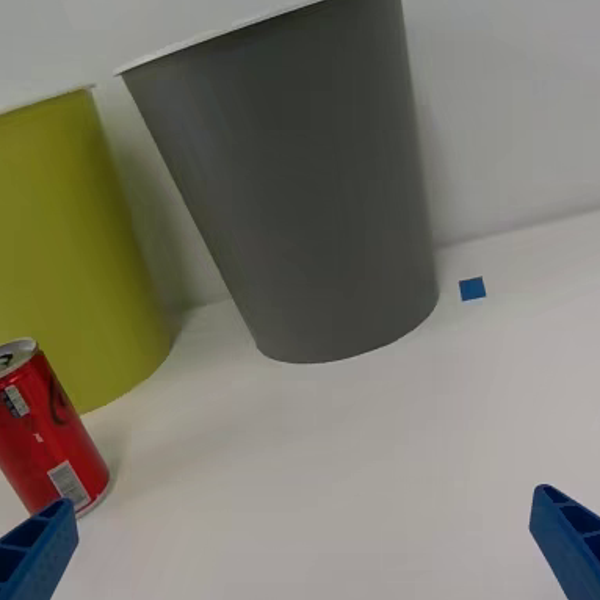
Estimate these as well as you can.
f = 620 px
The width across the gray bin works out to 17 cm.
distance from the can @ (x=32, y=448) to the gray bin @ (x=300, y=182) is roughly 22 cm
